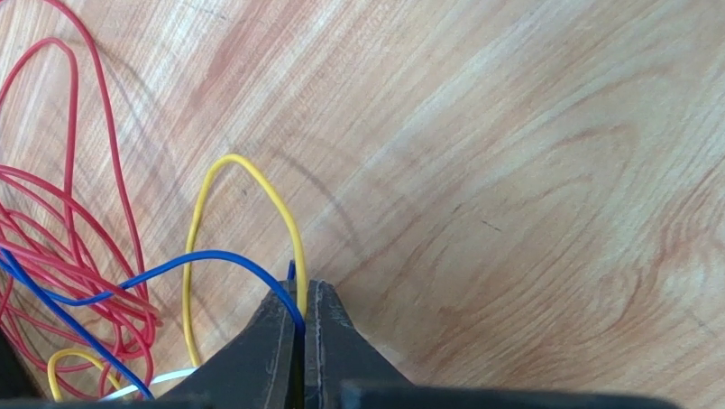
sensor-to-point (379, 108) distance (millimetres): 134
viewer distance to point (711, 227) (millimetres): 106
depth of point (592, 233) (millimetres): 116
